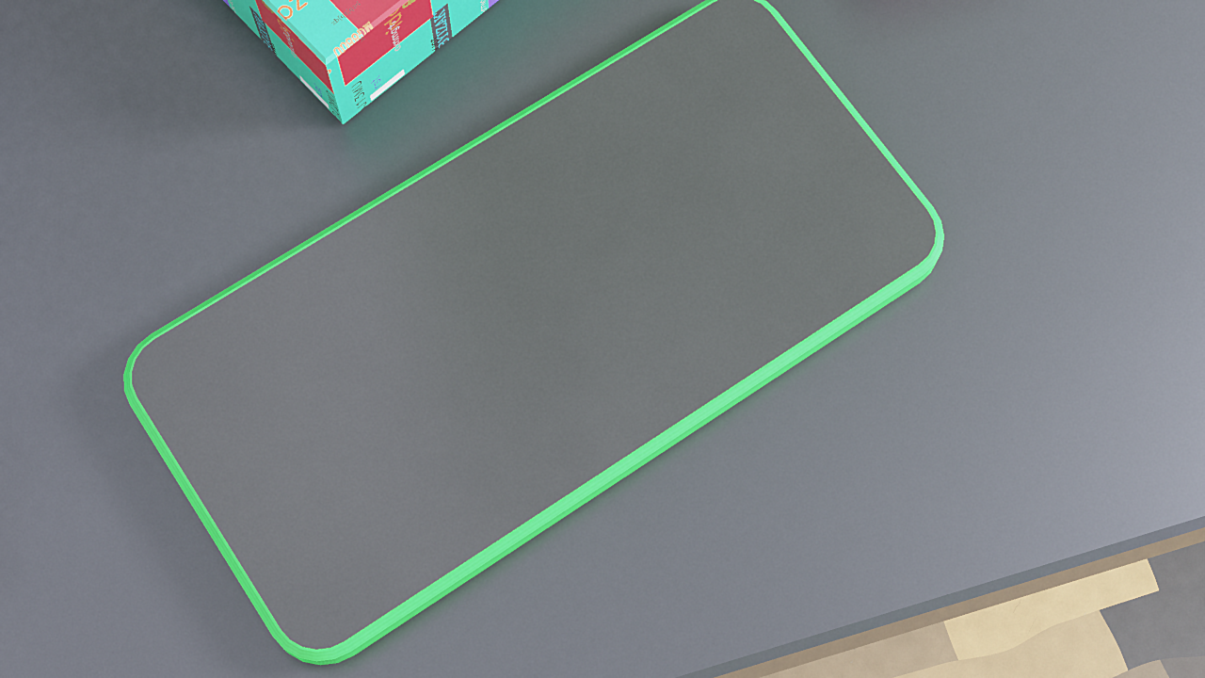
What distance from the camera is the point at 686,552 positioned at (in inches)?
13.75

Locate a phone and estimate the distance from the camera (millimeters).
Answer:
(527,323), 356 millimeters

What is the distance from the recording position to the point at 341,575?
33.8 centimetres

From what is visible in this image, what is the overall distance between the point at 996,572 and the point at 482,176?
133mm

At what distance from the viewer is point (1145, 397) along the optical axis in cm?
36.1

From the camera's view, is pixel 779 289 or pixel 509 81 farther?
pixel 509 81

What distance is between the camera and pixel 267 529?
13.43 inches

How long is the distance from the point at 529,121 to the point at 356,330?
0.192 feet

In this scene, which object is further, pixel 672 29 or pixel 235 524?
pixel 672 29

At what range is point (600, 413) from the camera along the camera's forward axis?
1.147 feet

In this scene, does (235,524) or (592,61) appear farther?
(592,61)

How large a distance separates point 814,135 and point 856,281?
0.034 meters

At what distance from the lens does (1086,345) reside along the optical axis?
364 mm

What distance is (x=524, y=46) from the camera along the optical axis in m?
0.385

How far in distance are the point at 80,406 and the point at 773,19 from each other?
16.8 centimetres

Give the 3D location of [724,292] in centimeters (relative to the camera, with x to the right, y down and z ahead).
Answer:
(2.5, -1.0, 35.8)

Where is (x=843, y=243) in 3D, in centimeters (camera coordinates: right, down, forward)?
(5.0, -2.0, 36.2)

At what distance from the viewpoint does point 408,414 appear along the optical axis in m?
0.349
